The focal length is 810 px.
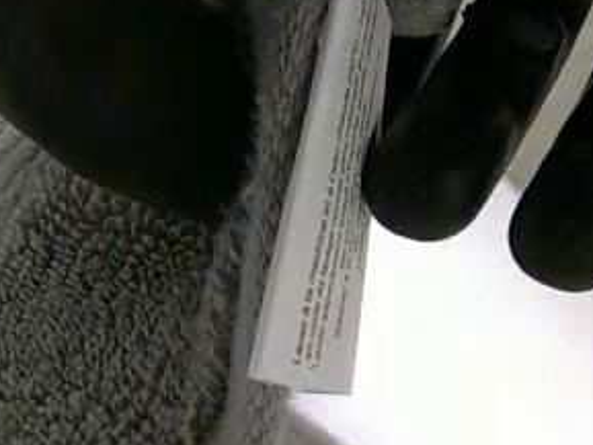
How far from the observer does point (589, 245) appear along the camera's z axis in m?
0.109

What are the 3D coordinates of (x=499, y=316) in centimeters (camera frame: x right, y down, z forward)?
(12.1, 5.7, 47.7)

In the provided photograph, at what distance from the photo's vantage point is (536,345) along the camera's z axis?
47.5cm

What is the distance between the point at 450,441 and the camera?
1.113 ft

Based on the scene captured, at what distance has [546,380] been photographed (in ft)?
1.467

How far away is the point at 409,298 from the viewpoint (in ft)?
1.394

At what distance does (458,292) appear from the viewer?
1.548 feet

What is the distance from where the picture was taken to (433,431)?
33.9 centimetres

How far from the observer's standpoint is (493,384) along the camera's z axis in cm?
40.4

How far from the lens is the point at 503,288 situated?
51.9cm
